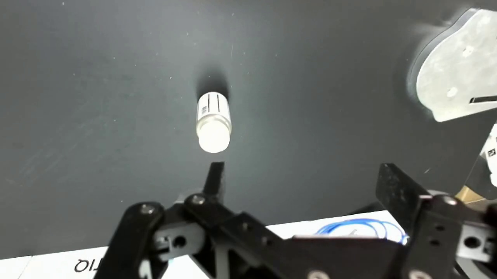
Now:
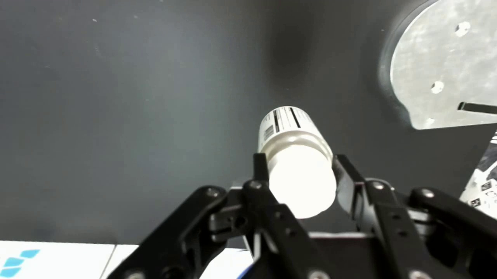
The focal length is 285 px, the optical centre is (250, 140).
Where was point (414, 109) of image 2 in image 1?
[436, 109]
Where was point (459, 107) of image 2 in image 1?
[470, 102]
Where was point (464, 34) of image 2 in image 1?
[470, 54]
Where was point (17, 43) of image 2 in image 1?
[156, 119]
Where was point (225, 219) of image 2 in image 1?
on the gripper
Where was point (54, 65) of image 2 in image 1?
[181, 128]
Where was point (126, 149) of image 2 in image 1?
[230, 170]
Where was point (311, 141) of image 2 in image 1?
moved
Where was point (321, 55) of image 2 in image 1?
[363, 84]
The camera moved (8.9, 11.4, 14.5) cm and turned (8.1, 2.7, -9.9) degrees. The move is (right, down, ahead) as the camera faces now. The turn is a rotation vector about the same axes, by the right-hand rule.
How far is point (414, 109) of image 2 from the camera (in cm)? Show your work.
Match in image 1: (436, 109)
Lens distortion: small
Without the rotation = (436, 109) rotated by (-8.1, -2.7, 9.9) degrees = (417, 180)
Parallax in y = 180 − 109 = 71 px
Pixels from centre = 180 − 140 = 40 px
Depth = (focal length × move down − pixels from centre × move ahead) ÷ parallax = (285 × 11.4 − 40 × 14.5) ÷ 71 = (3249 − 580) ÷ 71 = 2669 ÷ 71 = 37.6 cm
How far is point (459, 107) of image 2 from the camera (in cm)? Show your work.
Match in image 1: (470, 102)
Lens distortion: small
Without the rotation = (470, 102) rotated by (-8.1, -2.7, 9.9) degrees = (449, 179)
Parallax in y = 179 − 107 = 72 px
Pixels from centre = 179 − 140 = 39 px
Depth = (focal length × move down − pixels from centre × move ahead) ÷ parallax = (285 × 11.4 − 39 × 14.5) ÷ 72 = (3249 − 565.5) ÷ 72 = 2683.5 ÷ 72 = 37.3 cm
